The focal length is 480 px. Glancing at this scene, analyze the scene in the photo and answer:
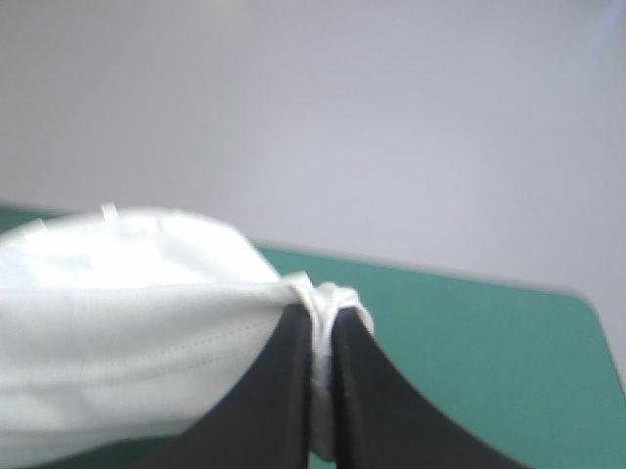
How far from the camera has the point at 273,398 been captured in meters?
0.078

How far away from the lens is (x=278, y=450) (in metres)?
0.063

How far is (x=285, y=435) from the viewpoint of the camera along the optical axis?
2.64 inches

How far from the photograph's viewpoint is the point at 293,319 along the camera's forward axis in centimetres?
10.8

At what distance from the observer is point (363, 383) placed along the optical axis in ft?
0.270

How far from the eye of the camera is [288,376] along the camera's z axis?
0.278ft

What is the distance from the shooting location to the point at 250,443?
2.55 inches

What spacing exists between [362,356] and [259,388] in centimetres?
2.1

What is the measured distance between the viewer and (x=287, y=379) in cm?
8.4

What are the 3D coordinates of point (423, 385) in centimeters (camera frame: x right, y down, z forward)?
(11.9, 18.7, 52.1)

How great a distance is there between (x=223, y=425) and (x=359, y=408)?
2.0 centimetres

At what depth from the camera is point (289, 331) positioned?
101mm

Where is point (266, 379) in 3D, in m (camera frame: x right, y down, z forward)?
(-0.008, 0.029, 0.084)

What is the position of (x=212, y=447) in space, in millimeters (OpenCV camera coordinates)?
(-13, 31, 64)
